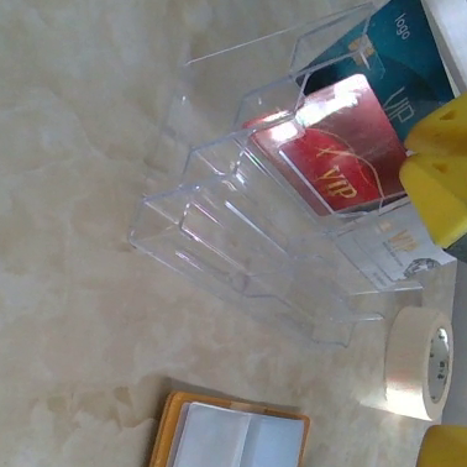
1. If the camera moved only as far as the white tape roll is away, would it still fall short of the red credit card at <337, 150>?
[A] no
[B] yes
[A]
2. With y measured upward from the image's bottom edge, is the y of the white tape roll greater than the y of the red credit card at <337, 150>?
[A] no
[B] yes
[A]
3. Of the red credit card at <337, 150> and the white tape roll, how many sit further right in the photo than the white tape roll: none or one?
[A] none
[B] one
[A]
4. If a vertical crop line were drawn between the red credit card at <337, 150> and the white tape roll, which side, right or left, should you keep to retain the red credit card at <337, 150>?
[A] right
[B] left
[B]
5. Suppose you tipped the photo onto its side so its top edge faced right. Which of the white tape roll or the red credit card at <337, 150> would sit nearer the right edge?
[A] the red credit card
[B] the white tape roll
[A]
